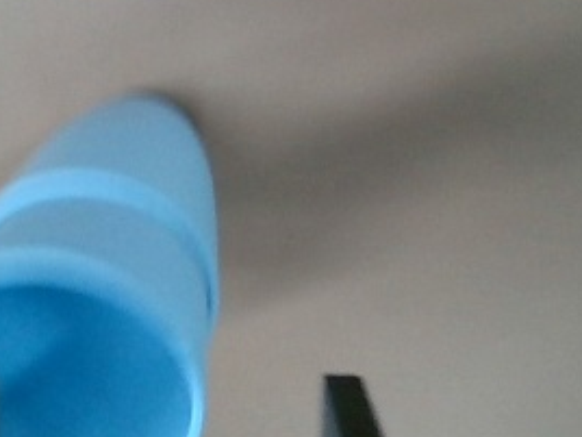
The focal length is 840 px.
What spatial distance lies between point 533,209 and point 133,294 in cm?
22.1

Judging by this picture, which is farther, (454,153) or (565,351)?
(565,351)

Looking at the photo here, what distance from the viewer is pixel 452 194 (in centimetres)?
35.5

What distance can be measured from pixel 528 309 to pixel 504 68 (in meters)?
0.110

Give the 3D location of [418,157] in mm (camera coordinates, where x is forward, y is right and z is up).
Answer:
(347, 51, 25)

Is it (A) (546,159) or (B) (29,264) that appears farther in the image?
(A) (546,159)

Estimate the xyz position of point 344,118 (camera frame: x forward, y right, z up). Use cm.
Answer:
(33.9, 2.1, 4.1)

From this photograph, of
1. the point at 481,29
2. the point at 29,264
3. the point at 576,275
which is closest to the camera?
the point at 29,264

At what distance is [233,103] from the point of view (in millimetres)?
335

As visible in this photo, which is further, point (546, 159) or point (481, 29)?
point (546, 159)

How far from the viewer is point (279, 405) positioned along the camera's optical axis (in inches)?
15.73

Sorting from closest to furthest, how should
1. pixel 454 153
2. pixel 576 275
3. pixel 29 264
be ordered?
1. pixel 29 264
2. pixel 454 153
3. pixel 576 275

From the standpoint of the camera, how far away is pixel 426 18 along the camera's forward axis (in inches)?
12.66

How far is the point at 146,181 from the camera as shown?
0.239m

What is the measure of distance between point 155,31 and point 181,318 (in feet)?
0.523

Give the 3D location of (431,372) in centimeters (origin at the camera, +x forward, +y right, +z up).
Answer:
(39.3, 6.2, -6.7)

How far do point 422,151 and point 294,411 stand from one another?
138mm

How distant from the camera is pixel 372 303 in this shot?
1.235ft

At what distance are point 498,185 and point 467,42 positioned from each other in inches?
2.47

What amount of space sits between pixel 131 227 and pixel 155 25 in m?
0.130

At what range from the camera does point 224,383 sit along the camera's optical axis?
0.394 m

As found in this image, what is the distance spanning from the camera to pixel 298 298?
14.76 inches

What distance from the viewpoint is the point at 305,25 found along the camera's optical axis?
32.1cm
